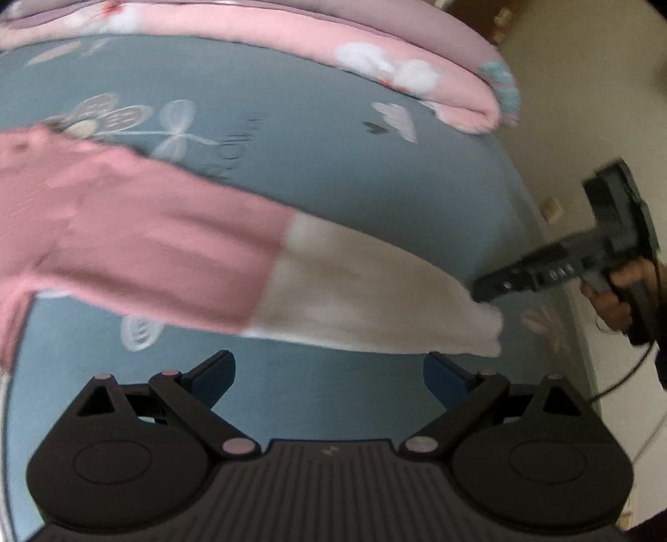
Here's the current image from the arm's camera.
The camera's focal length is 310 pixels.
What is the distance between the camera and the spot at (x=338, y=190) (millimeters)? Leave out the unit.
289
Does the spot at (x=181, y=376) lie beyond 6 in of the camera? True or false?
False.
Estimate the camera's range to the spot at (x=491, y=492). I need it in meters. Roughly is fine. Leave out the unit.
0.04
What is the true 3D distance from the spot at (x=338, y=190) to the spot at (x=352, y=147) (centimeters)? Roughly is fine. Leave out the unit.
9
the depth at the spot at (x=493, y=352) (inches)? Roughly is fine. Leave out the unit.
10
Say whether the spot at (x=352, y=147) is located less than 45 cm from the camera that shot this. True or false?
True.
